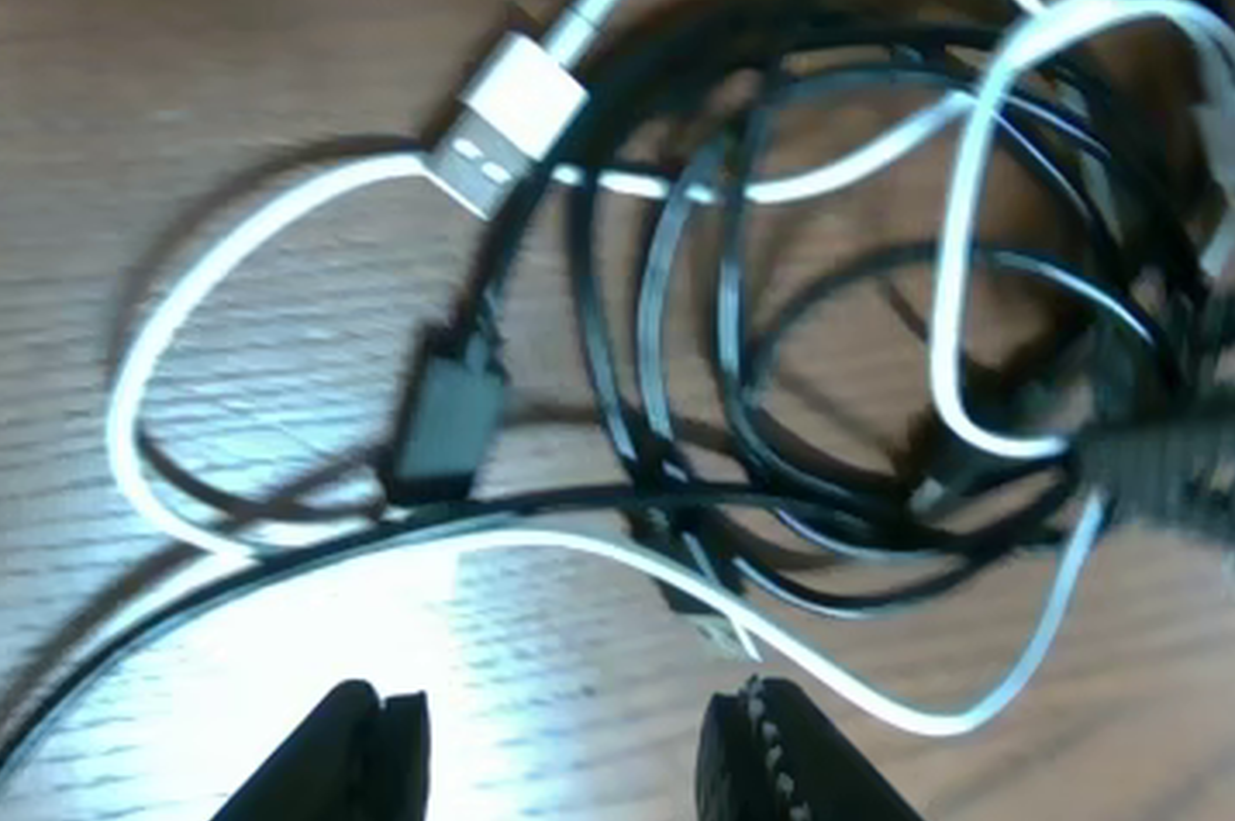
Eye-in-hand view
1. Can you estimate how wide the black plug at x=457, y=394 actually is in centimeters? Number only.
1.7
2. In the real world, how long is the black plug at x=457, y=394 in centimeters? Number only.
3.2
